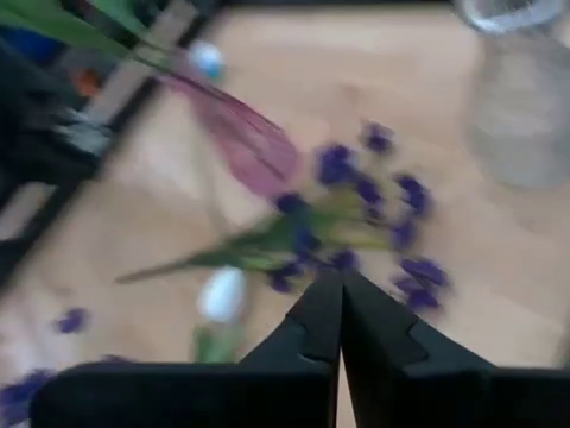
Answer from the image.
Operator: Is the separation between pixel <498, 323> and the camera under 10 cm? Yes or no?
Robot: no
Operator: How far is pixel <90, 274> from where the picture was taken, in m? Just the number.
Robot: 0.499
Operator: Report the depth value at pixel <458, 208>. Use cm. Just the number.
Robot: 27.7
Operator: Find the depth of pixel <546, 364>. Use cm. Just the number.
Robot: 20.4
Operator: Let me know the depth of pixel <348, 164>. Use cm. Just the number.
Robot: 34.2
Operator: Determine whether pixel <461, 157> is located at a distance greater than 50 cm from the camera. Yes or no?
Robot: no
